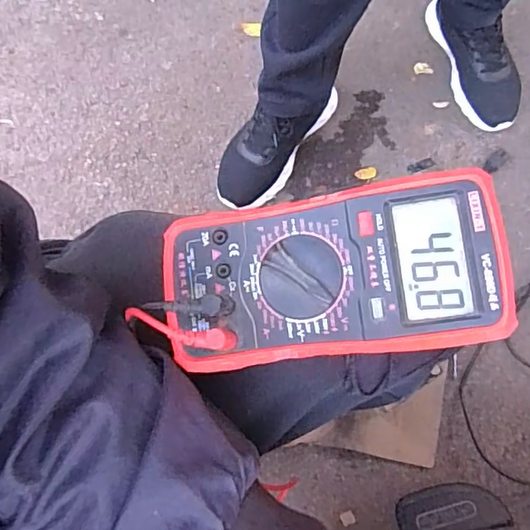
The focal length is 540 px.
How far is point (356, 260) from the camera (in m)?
0.269
